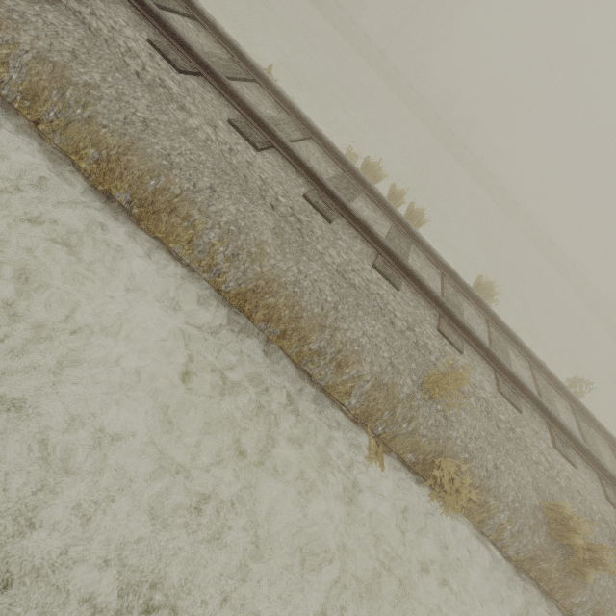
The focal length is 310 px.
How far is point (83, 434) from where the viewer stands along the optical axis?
2.58 metres

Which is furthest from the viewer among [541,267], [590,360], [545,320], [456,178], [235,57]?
[541,267]

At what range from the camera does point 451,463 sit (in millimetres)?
3686

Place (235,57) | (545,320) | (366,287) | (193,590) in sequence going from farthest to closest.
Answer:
(545,320), (235,57), (366,287), (193,590)

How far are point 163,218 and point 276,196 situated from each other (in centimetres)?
146

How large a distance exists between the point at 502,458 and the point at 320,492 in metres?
2.61

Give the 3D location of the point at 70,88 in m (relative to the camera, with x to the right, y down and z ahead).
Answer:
(-2.45, -2.27, 3.18)

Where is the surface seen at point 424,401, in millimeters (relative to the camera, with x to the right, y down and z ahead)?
(1478, 1186, 3893)

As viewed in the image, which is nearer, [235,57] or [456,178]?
[235,57]

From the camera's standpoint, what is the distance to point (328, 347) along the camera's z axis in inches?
141

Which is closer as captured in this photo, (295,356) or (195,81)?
(295,356)

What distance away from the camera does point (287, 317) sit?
3.53 m

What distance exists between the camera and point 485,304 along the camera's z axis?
6203mm

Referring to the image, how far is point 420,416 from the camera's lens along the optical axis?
12.4ft

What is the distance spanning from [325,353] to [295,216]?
1.88 metres

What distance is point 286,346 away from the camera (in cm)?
360

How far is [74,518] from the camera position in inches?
90.3

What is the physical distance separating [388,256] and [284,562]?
4.06 meters

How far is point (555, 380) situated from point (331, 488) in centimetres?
574

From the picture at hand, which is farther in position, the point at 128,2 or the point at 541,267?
the point at 541,267

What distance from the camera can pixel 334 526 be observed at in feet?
11.4

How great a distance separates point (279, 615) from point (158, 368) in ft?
8.29

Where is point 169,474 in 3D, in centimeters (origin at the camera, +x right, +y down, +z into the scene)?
(-126, 151, 280)
